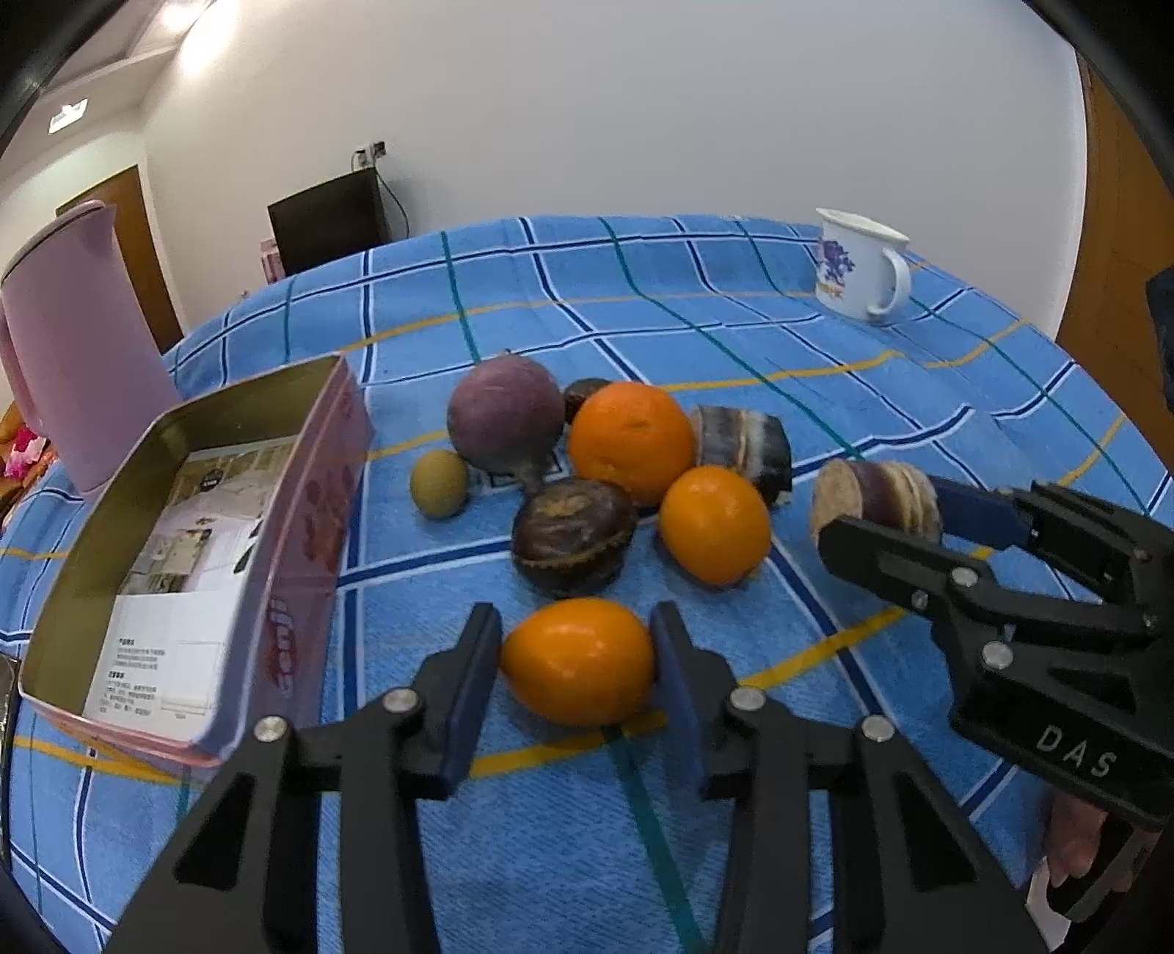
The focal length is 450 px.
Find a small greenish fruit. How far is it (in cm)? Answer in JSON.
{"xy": [439, 484], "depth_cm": 17.0}
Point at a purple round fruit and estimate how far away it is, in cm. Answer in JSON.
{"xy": [507, 422], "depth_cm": 16.6}
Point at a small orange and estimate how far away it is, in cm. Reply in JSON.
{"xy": [577, 672], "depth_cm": 10.0}
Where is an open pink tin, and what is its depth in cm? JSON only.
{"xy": [294, 528], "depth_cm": 13.2}
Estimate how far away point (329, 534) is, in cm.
16.0
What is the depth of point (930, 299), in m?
0.346
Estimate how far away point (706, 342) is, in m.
0.287
